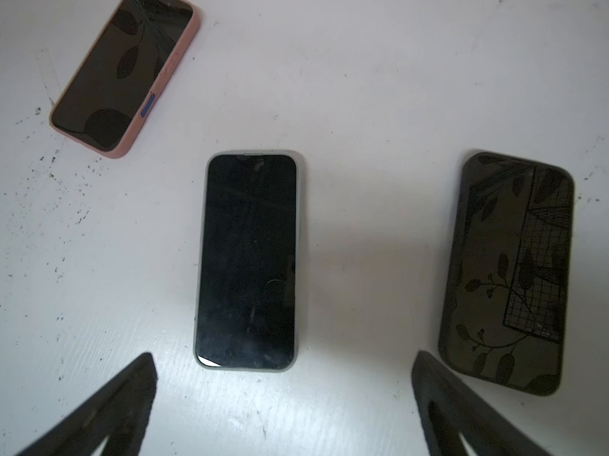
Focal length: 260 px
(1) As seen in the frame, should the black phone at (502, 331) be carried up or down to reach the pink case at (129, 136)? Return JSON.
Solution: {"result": "up"}
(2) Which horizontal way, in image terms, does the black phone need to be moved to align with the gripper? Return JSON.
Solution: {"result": "left"}
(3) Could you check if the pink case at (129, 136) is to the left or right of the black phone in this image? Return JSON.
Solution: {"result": "left"}
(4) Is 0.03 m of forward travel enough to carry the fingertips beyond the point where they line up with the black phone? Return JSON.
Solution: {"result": false}
